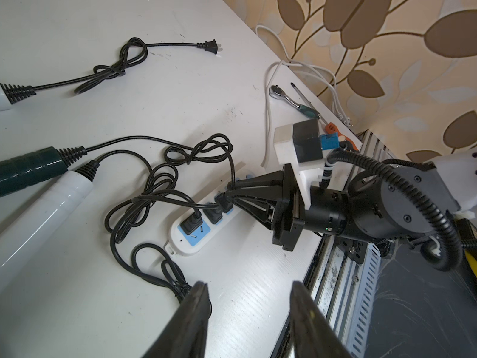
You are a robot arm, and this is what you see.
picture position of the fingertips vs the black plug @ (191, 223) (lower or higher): lower
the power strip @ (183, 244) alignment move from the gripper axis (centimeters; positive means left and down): [9, 11]
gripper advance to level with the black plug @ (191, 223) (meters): 0.16
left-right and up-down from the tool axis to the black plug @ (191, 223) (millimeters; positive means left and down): [80, 89]
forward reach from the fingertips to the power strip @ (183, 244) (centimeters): 14
